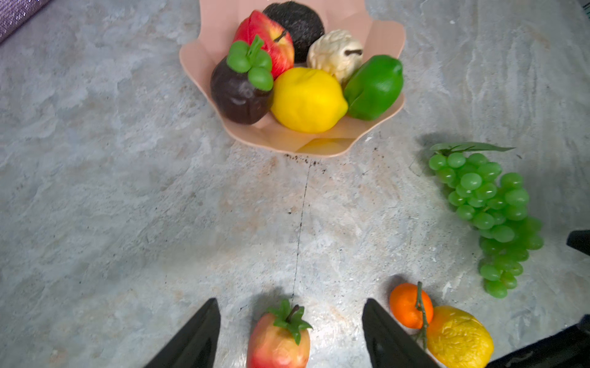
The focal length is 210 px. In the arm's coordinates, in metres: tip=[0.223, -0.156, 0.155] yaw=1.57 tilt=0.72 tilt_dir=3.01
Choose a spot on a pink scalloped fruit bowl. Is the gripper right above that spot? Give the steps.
Pink scalloped fruit bowl: at (319, 148)
Spot straight below the gripper: (274, 270)
Offset right in the image: about 0.043 m
Offset up in the image: about 0.118 m
Image right, in the arm's axes = (cos(yaw), sin(yaw)) = (cos(1.57), sin(1.57)) = (0.001, 1.000)
Image up, in the arm's axes = (-sin(yaw), cos(yaw)) = (-1.000, 0.001)
Move = offset right * image right + offset up * image up = 0.043 * (0.001, 1.000) + 0.118 * (-1.000, 0.001) = (-0.118, 0.043) m
Goal = tip + move = (0.223, -0.156) + (-0.118, 0.043) = (0.105, -0.113) m
Distance to move = sqrt((-0.118)^2 + 0.043^2) = 0.126 m
Lined up (within 0.02 m)? 0.126 >= 0.02, so no
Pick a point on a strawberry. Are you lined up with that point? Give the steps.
Strawberry: at (277, 342)
Spot straight below the gripper: (274, 270)
Offset right in the image: about 0.001 m
Offset up in the image: about -0.052 m
Image right, in the arm's axes = (cos(yaw), sin(yaw)) = (cos(1.57), sin(1.57)) = (0.001, 1.000)
Image up, in the arm's axes = (-sin(yaw), cos(yaw)) = (-1.000, 0.001)
Move = offset right * image right + offset up * image up = 0.001 * (0.001, 1.000) + (-0.052) * (-1.000, 0.001) = (0.052, 0.001) m
Goal = tip + move = (0.223, -0.156) + (0.052, 0.001) = (0.275, -0.155) m
Distance to move = sqrt(0.052^2 + 0.001^2) = 0.052 m
Lined up (within 0.02 m)? 0.052 >= 0.02, so no
